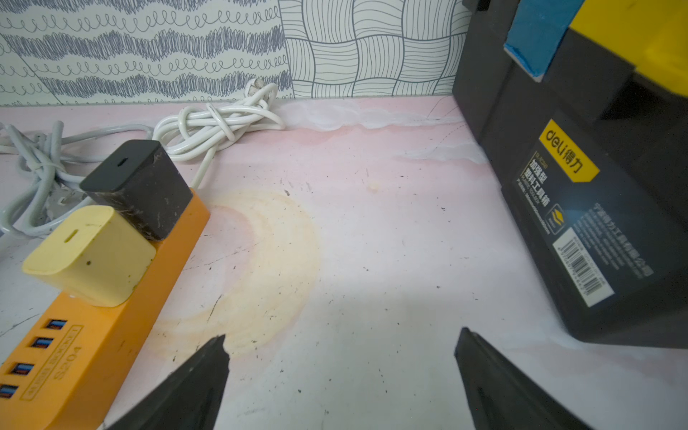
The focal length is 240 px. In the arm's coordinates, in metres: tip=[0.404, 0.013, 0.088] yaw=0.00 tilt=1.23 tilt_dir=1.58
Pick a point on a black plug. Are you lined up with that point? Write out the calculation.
Black plug: at (137, 182)
Going straight down, the gripper lands at: (343, 388)
Offset right in the picture ≈ -0.134 m
Offset up in the picture ≈ 0.090 m
Picture right, in the arm's axes = (cos(yaw), sin(yaw)) = (cos(0.00), sin(0.00)) = (1.000, 0.000)
Picture up, in the arm's axes = (-sin(yaw), cos(yaw)) = (0.000, 1.000)
Move = offset right · picture right + offset up · picture up = -0.134 · (1.000, 0.000) + 0.090 · (0.000, 1.000) = (-0.134, 0.090) m
Goal = tip + move = (0.404, 0.013) + (-0.134, 0.090) = (0.270, 0.103) m
Distance to move = √((-0.134)² + 0.090²) = 0.161 m
Lined up (within 0.02 m)? 0.161 ≥ 0.02, so no
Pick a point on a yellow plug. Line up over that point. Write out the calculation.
Yellow plug: at (90, 256)
Going straight down, the gripper lands at: (343, 388)
Offset right in the picture ≈ -0.139 m
Offset up in the picture ≈ 0.043 m
Picture right, in the arm's axes = (cos(yaw), sin(yaw)) = (cos(0.00), sin(0.00)) = (1.000, 0.000)
Picture up, in the arm's axes = (-sin(yaw), cos(yaw)) = (0.000, 1.000)
Move = offset right · picture right + offset up · picture up = -0.139 · (1.000, 0.000) + 0.043 · (0.000, 1.000) = (-0.139, 0.043) m
Goal = tip + move = (0.404, 0.013) + (-0.139, 0.043) = (0.265, 0.056) m
Distance to move = √((-0.139)² + 0.043²) = 0.145 m
Lined up already (within 0.02 m)? 0.145 ≥ 0.02, so no
